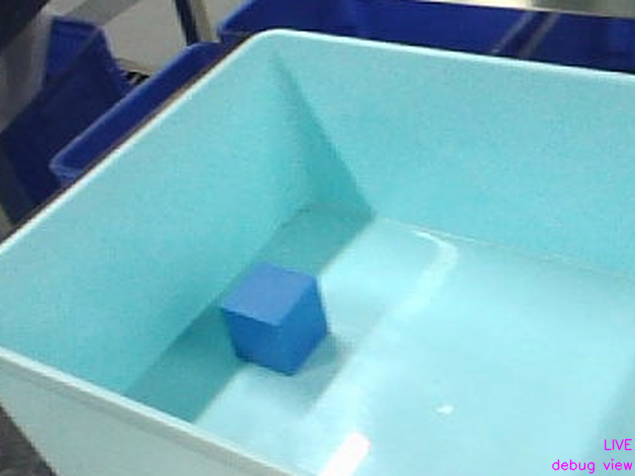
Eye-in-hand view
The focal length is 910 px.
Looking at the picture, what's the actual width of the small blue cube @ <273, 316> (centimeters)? roughly 5.2 cm
